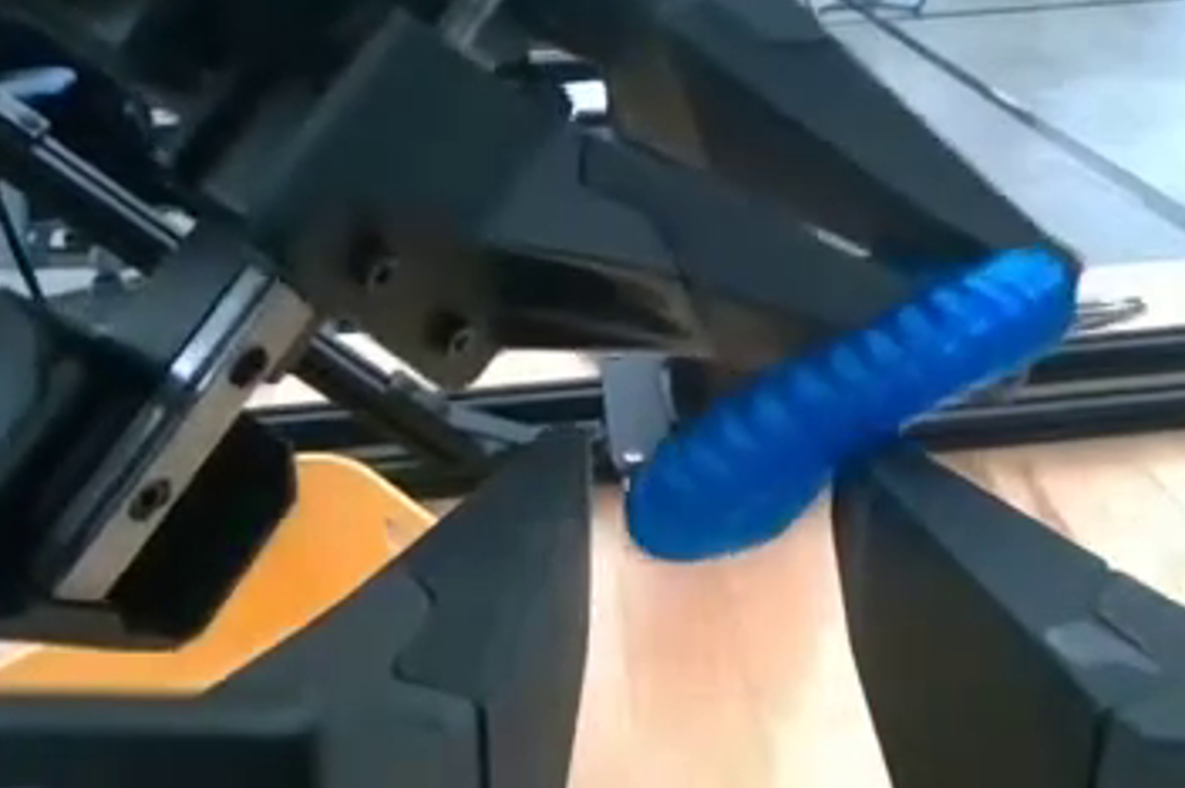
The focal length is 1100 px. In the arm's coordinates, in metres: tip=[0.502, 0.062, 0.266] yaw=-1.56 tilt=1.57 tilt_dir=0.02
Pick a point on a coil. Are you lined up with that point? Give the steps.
Coil: pixel (850, 399)
Spot straight below the gripper: (707, 503)
Offset right in the image ~ 0.013 m
Offset up in the image ~ -0.004 m
Image right, in the arm's axes = (cos(yaw), sin(yaw)) = (cos(-1.56), sin(-1.56)) = (0.011, -1.000)
Image up, in the arm's axes = (-sin(yaw), cos(yaw)) = (1.000, 0.011)
Move = offset right * image right + offset up * image up = 0.013 * (0.011, -1.000) + (-0.004) * (1.000, 0.011) = (-0.004, -0.013) m
New position = tip + move = (0.502, 0.062) + (-0.004, -0.013) = (0.498, 0.049) m
Length of the move = sqrt((-0.004)**2 + (-0.013)**2) = 0.014 m
Lined up (within 0.02 m)? 0.014 < 0.02, so yes
